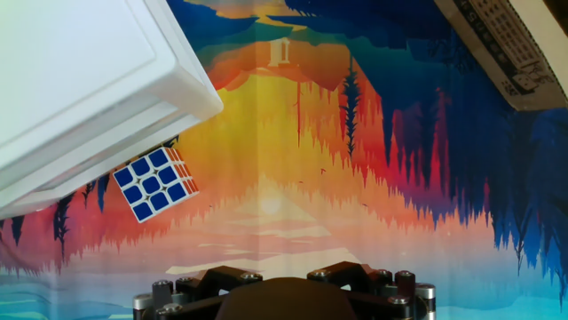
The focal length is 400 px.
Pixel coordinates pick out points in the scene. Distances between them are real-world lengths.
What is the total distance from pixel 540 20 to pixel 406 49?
164 mm

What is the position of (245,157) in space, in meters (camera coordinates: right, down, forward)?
(-0.047, -0.009, 0.443)

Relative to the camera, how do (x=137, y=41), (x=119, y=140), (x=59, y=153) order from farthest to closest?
(x=119, y=140), (x=59, y=153), (x=137, y=41)

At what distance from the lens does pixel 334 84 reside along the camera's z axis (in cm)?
44.3

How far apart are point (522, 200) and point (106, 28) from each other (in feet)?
1.447

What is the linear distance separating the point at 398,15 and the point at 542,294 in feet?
1.153

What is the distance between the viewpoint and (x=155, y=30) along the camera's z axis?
0.242 m

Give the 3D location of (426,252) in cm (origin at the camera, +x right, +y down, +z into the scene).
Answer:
(15.5, 9.6, 44.8)

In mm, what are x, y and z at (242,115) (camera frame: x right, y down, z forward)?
(-49, -56, 442)

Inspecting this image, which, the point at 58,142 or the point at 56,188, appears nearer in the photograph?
the point at 58,142

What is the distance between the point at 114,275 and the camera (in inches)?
17.48

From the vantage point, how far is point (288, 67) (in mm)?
442

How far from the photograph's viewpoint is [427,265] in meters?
0.448

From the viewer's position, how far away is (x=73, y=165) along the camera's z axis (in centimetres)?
33.2

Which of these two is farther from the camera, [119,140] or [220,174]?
[220,174]

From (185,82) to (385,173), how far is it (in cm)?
25.6

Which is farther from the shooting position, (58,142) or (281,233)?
(281,233)

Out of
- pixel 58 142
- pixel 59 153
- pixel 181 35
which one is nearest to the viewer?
pixel 58 142

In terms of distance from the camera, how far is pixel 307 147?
0.444 meters

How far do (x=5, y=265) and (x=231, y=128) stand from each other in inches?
11.50

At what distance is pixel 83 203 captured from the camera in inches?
17.39

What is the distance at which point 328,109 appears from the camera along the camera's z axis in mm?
443

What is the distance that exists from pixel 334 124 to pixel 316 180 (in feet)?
0.214
